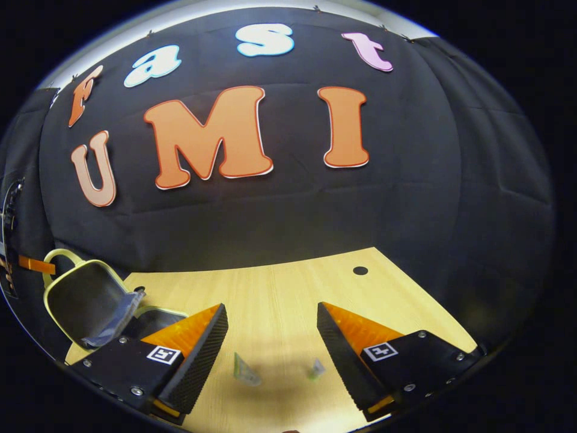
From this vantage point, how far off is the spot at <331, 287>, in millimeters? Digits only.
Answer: 563
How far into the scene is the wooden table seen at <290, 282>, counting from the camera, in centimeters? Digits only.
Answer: 60.7
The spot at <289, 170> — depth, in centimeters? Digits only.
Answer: 56.1
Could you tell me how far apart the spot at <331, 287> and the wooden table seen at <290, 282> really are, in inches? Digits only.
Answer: 5.4
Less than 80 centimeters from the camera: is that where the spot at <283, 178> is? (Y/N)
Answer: Y
